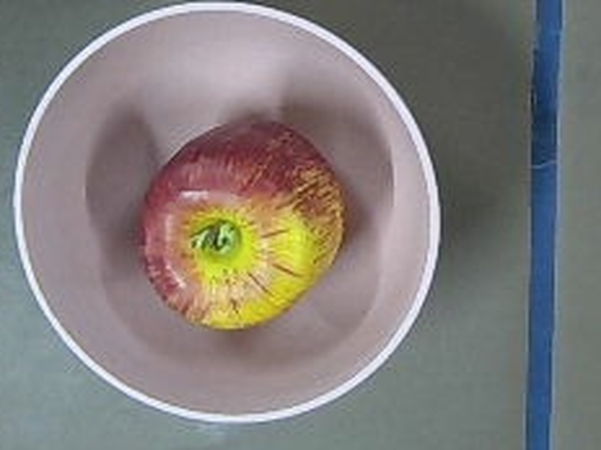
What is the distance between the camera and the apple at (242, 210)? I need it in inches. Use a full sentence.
In camera coordinates, the apple at (242, 210) has a depth of 16.1 in.

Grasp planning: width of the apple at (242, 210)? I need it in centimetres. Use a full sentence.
To grasp the apple at (242, 210), the gripper must open about 7.5 cm.

